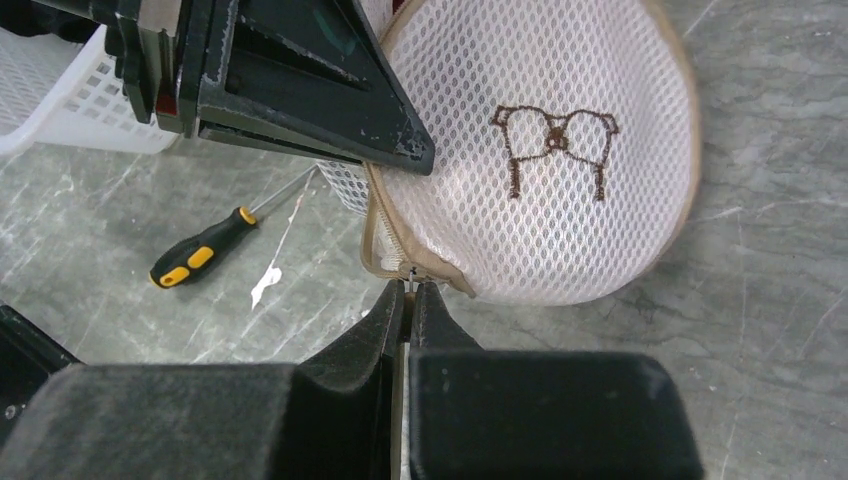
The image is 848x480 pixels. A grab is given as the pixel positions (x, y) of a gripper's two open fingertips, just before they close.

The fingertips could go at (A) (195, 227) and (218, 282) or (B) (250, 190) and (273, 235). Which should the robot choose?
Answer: A

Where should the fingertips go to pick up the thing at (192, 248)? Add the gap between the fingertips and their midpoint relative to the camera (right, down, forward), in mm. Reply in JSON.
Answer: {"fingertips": [[206, 224], [226, 271]], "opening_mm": 44, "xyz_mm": [-158, 7, 316]}

